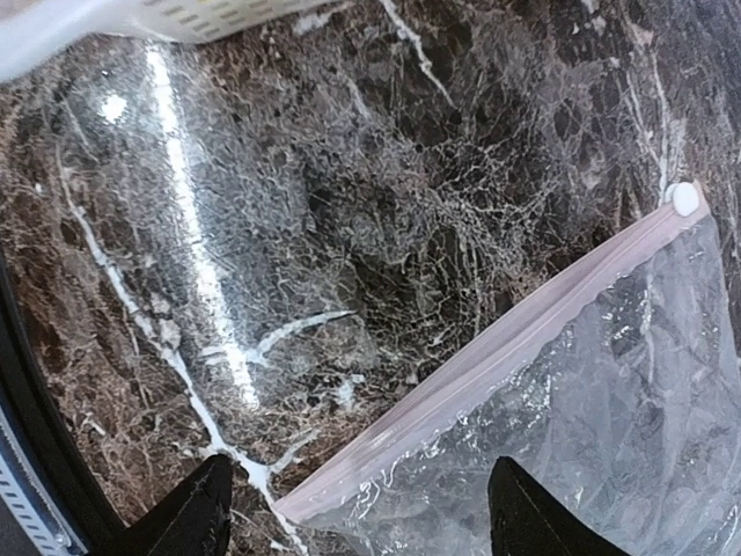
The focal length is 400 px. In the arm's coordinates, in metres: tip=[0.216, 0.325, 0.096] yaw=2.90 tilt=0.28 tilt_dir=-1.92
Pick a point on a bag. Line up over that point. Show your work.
Bag: at (603, 382)
Where the gripper would land: (355, 367)
Offset right in the picture: about 0.129 m
Offset up in the picture: about -0.018 m
Picture right, in the arm's axes = (cos(yaw), sin(yaw)) = (cos(2.90), sin(2.90)) = (-0.971, 0.239)
Picture up, in the arm's axes = (-sin(yaw), cos(yaw)) = (-0.239, -0.971)
Move = offset right * picture right + offset up * picture up = 0.129 * (-0.971, 0.239) + (-0.018) * (-0.239, -0.971) = (-0.121, 0.048) m
Goal = tip + move = (0.216, 0.325) + (-0.121, 0.048) = (0.095, 0.373) m
Distance to move = sqrt((-0.121)^2 + 0.048^2) = 0.130 m
Lined up before moving (within 0.02 m)? 0.130 >= 0.02, so no
